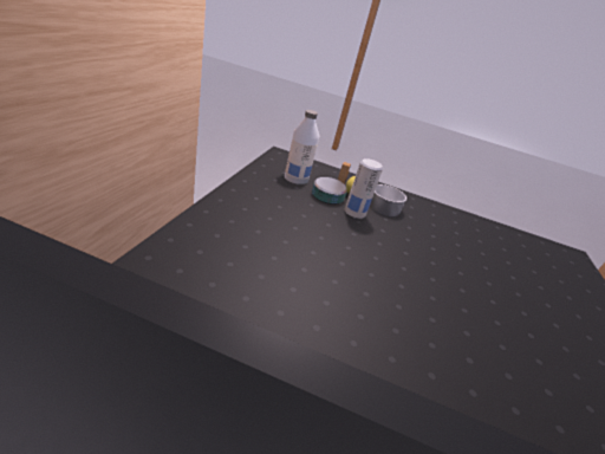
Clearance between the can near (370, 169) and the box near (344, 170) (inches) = 3.2
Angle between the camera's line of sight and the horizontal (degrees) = 32
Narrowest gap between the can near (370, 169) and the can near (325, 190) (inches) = 0.8
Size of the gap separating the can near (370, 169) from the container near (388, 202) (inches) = 1.5
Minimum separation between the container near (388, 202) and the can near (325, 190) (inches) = 2.6
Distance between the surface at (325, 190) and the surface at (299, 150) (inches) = 4.8
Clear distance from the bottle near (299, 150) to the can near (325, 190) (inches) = 1.3
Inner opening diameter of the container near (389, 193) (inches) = 3.3
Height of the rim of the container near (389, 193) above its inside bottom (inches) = 1.6
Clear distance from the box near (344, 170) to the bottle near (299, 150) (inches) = 2.9
